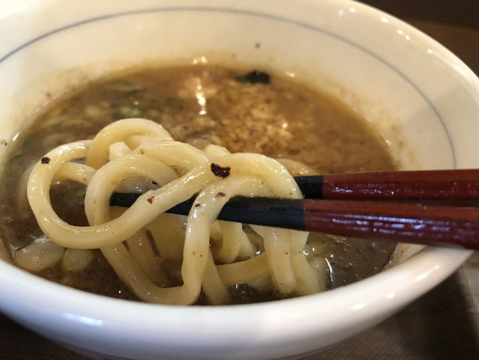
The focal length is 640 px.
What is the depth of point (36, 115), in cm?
22.6
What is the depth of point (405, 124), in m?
0.218
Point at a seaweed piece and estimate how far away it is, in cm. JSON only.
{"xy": [254, 77], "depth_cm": 25.0}
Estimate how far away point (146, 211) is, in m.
0.158
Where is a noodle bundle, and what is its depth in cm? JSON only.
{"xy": [174, 233], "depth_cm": 17.3}
